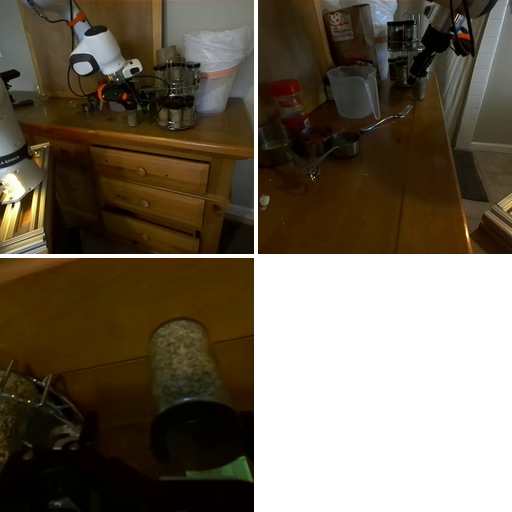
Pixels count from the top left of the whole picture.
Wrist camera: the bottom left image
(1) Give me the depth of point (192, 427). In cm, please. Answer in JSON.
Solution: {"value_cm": 12.9}
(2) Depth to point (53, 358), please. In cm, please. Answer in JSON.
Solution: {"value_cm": 20.3}
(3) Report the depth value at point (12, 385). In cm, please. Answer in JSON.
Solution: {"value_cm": 17.6}
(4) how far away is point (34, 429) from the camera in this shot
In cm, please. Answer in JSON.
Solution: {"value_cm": 18.8}
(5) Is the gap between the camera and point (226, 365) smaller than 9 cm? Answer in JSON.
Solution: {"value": false}
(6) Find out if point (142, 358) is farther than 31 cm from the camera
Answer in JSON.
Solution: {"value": false}
